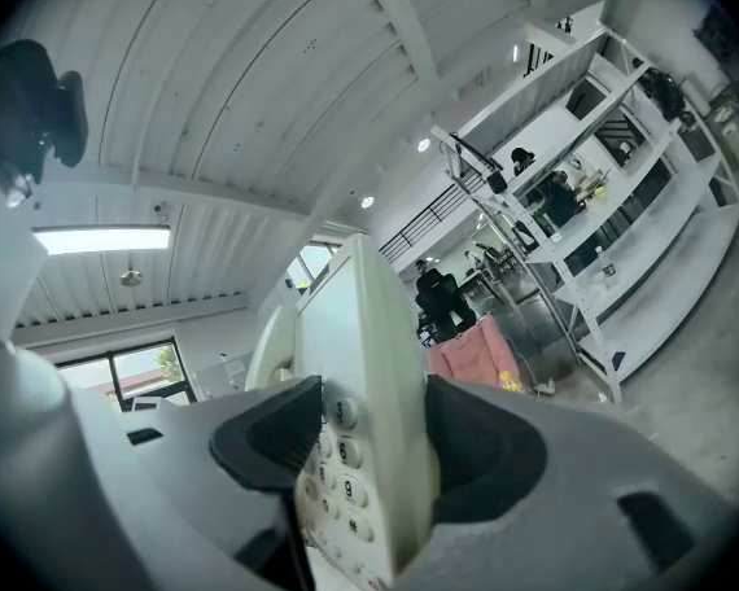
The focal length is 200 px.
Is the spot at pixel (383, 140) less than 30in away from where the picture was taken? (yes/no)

No

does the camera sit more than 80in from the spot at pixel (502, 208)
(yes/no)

No

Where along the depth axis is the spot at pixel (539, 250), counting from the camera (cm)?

106.1cm

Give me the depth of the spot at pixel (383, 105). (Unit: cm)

136.6cm

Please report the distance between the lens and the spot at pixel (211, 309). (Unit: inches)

93.3in

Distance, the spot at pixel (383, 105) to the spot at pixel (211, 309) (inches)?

128.7in

